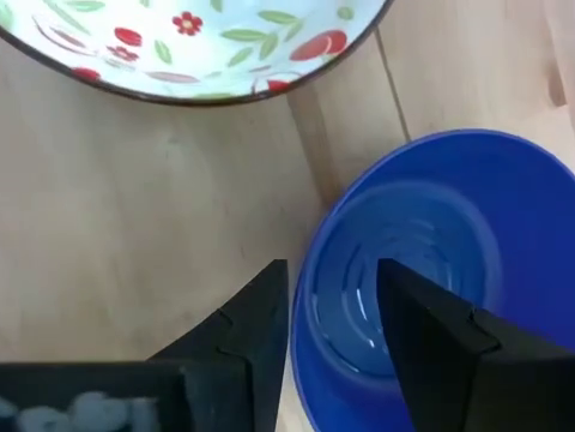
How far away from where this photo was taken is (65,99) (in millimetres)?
134

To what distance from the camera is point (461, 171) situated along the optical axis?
14.5cm

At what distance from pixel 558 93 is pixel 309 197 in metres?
0.130

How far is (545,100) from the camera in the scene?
173 mm

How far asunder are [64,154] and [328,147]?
0.094 meters

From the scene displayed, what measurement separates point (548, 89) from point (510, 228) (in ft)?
0.240

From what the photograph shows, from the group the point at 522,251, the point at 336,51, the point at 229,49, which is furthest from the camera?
the point at 522,251

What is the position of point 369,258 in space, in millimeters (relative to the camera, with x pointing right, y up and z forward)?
(33, -17, 157)

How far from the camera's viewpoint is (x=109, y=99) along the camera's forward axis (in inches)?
5.37

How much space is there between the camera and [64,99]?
13.3 cm

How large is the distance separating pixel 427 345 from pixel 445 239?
0.098m

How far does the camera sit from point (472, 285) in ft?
0.542

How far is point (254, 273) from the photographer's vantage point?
5.91 inches

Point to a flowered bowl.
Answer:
[174, 43]

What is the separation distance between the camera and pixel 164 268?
0.469 ft

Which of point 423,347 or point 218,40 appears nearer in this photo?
point 423,347

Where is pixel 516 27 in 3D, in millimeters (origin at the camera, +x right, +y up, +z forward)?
(103, 85, 168)

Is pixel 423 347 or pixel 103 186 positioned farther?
pixel 103 186
